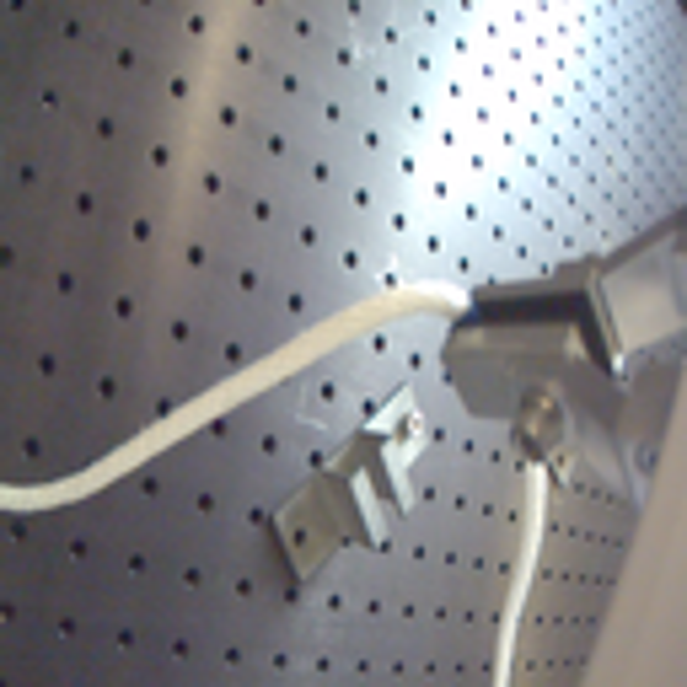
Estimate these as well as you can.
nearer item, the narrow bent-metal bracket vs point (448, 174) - The narrow bent-metal bracket
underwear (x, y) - Can't see any underwear
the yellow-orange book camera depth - Yellow-orange book not visible
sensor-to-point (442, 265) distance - 30 centimetres
